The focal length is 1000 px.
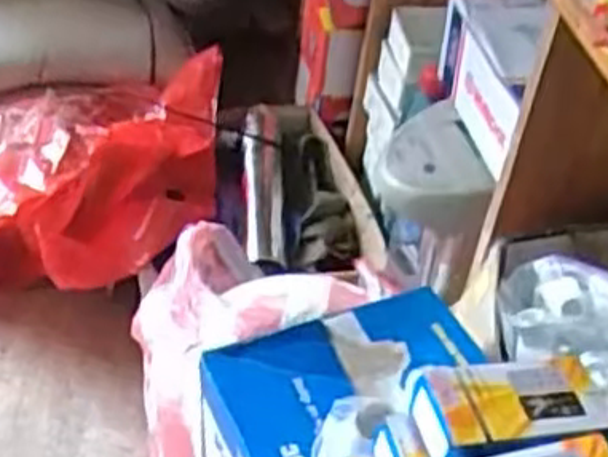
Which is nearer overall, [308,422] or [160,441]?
[308,422]

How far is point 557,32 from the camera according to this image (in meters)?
0.819

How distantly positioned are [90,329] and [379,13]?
0.574 metres

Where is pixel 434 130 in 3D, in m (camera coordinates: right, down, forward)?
(0.138, -0.104, 1.061)

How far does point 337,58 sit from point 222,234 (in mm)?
367

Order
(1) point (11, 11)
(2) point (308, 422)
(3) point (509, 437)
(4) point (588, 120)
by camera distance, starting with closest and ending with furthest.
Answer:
(3) point (509, 437), (2) point (308, 422), (4) point (588, 120), (1) point (11, 11)

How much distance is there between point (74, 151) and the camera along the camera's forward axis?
4.078 ft

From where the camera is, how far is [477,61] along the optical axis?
40.31 inches

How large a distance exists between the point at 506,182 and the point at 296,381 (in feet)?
1.121

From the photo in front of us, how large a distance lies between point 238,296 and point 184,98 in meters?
0.412

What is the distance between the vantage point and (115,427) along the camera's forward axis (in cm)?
123.6

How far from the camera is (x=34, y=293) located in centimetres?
130.3

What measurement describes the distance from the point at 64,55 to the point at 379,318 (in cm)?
83.2

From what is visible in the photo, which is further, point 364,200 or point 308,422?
point 364,200

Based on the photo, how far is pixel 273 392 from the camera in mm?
725

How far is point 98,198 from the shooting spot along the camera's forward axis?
4.111 feet

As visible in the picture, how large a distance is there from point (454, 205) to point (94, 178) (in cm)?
48.4

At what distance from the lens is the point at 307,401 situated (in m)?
0.729

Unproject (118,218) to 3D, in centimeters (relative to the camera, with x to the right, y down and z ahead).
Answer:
(-23.4, -1.3, 126.2)

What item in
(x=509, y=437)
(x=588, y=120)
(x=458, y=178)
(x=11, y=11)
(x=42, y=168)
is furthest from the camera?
(x=11, y=11)

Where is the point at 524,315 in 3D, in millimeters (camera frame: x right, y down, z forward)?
(172, 68, 788)

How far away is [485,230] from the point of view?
0.996 metres

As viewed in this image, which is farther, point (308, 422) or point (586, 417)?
point (308, 422)
